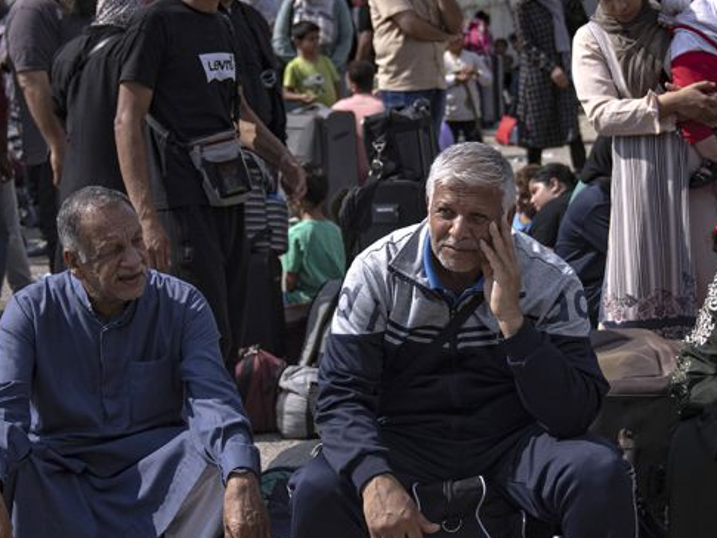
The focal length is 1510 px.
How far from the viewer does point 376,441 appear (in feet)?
12.6

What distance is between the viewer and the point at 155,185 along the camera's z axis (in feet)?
17.6

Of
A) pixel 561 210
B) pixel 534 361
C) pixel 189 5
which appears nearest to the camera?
pixel 534 361

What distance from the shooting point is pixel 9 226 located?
7887mm

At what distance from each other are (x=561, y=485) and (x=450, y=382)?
42cm

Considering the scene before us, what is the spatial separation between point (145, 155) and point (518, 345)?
1.99 metres

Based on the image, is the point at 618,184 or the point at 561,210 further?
the point at 561,210

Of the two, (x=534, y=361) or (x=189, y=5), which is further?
(x=189, y=5)

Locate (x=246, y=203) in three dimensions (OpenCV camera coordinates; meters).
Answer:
(-0.42, -0.25, 5.72)

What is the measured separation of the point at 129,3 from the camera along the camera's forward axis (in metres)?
5.80

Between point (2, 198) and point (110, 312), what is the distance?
3.61 meters

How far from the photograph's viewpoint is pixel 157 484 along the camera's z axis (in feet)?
13.6

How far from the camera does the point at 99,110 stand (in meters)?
5.50

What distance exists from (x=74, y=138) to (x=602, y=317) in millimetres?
2048

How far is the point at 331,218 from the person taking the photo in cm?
766

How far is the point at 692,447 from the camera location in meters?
3.82

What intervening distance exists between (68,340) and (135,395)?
0.79 feet

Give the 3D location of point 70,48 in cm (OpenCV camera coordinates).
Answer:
(-112, -86, 586)

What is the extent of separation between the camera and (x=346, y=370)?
3.92 m

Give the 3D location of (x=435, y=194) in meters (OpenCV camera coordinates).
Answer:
(0.20, -0.19, 3.86)

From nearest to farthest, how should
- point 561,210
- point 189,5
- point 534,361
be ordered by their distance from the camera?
point 534,361 → point 189,5 → point 561,210

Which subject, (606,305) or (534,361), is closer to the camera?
(534,361)

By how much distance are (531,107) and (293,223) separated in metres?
3.71
